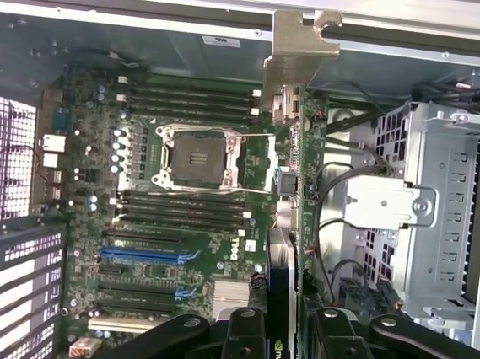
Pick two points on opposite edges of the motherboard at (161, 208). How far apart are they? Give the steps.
Real span: about 29.2 cm
Endpoints: (56, 205), (312, 213)
Span in pixels = sqrt((312 - 56)^2 + (213 - 205)^2) = 256 px
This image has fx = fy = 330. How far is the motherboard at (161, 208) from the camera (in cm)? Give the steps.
Distance from the camera = focal length * real span / span in pixels = 330 * 29.2 / 256 = 37.6 cm
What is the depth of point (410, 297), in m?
0.30
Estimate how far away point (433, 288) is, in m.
0.32
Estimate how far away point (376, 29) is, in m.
0.24
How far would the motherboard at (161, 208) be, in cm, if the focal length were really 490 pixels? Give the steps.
Distance from the camera = focal length * real span / span in pixels = 490 * 29.2 / 256 = 55.9 cm
